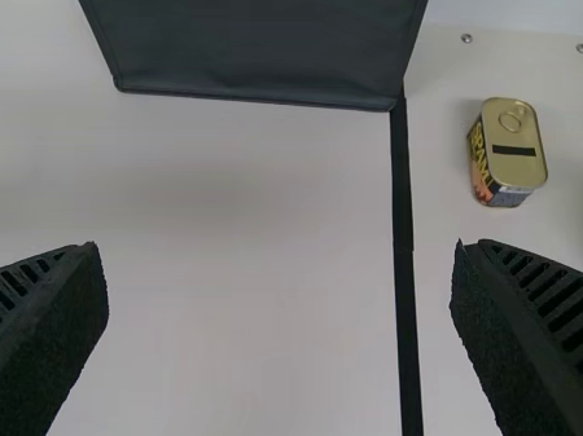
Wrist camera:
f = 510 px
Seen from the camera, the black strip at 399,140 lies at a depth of 53 cm.
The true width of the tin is 6 cm.
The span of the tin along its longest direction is 11 cm.
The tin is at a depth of 47 cm.
